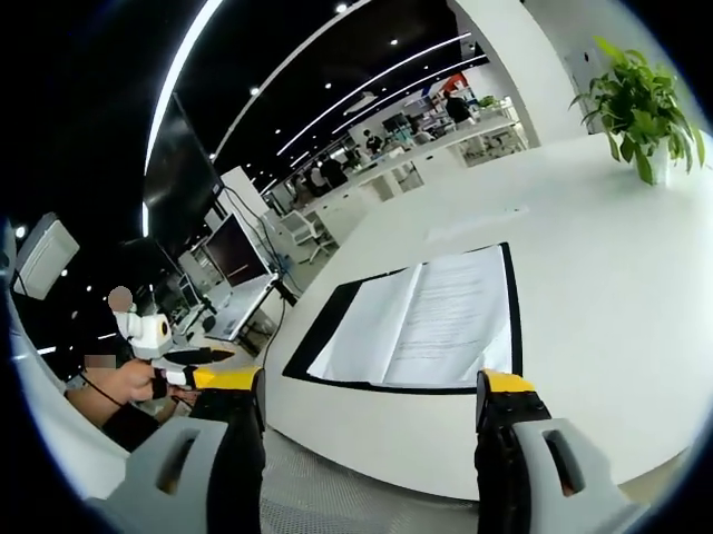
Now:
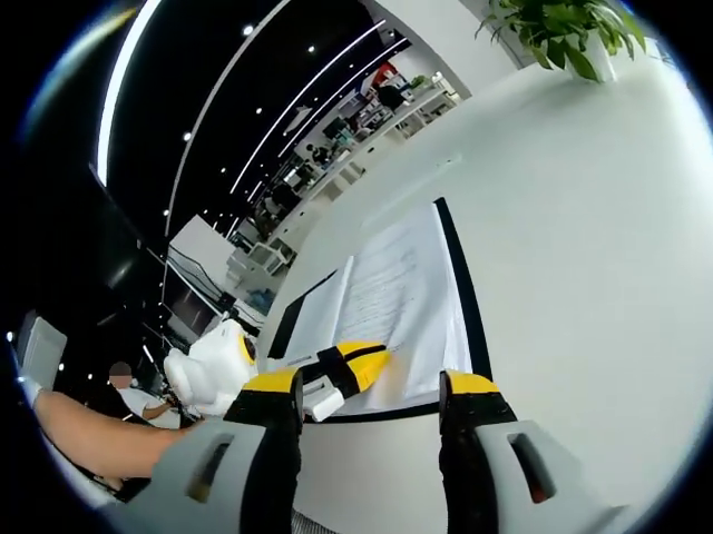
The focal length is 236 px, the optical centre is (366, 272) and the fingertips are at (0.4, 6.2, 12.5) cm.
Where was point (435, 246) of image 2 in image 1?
[498, 280]
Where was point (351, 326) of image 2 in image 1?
[418, 322]
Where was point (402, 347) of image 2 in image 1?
[465, 346]
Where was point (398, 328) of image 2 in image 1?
[462, 332]
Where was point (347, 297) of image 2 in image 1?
[416, 298]
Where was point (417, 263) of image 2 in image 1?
[483, 289]
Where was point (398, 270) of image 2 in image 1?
[465, 290]
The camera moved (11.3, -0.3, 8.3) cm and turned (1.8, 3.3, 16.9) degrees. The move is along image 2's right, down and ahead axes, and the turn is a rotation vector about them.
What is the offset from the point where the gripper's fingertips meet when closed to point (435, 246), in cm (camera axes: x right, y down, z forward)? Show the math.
Same point in image 1: (498, 280)
Lens distortion: too large to triangulate
Estimated depth ≈ 29.1 cm
Right of the camera ≈ 8.8 cm
Down from the camera ≈ -3.3 cm
From the fingertips = (right, down, depth) − fingertips = (8.8, -3.3, 29.1) − (0.4, 6.2, 12.5) = (8.4, -9.5, 16.6) cm
If I closed now, would that point be between the fingertips? no
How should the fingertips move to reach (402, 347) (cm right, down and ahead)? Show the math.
Same point in image 1: (465, 346)
Lens distortion: too large to triangulate
Estimated depth ≈ 21.8 cm
Right of the camera ≈ 3.5 cm
Down from the camera ≈ 7.3 cm
From the fingertips = (right, down, depth) − fingertips = (3.5, 7.3, 21.8) − (0.4, 6.2, 12.5) = (3.1, 1.1, 9.3) cm
If I closed now, would that point be between the fingertips? no
